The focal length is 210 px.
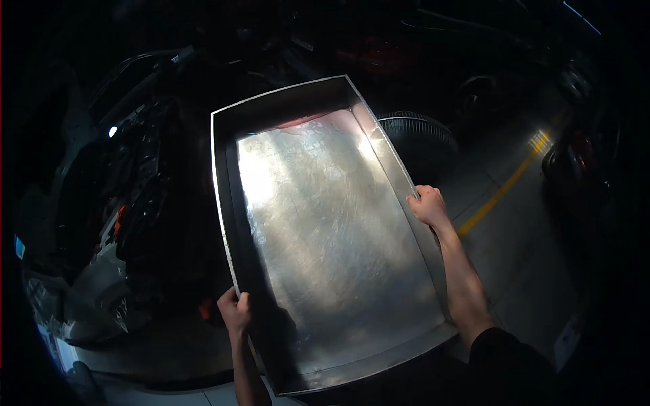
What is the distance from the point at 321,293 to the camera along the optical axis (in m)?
0.48

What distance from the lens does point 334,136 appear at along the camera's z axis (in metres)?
0.63

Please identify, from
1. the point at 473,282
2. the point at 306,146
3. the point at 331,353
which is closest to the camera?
the point at 473,282

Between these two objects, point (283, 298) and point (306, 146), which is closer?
point (283, 298)

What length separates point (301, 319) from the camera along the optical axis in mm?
456

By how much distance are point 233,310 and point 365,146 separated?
564mm

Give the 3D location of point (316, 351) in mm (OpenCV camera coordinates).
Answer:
(-39, 374, 412)

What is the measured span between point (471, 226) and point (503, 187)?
71.3 centimetres

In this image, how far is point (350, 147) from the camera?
0.62 metres

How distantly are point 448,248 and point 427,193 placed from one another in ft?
0.41

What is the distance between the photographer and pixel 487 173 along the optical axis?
153.8 cm

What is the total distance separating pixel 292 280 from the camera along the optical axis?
0.49m

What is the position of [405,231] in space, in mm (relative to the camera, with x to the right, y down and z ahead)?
(192, 84, 524)

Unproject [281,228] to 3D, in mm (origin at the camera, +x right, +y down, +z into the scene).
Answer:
(-134, 78, 539)

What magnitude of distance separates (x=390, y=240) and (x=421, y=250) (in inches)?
3.51

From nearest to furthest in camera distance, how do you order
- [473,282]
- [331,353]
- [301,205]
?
[473,282], [331,353], [301,205]

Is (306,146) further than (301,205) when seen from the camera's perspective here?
Yes

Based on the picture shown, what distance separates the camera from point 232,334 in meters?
0.33

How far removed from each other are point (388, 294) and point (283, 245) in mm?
298

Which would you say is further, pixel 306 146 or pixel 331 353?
pixel 306 146

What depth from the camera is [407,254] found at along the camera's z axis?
0.50 m

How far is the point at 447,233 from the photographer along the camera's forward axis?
0.37m

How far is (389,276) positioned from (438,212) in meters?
0.20
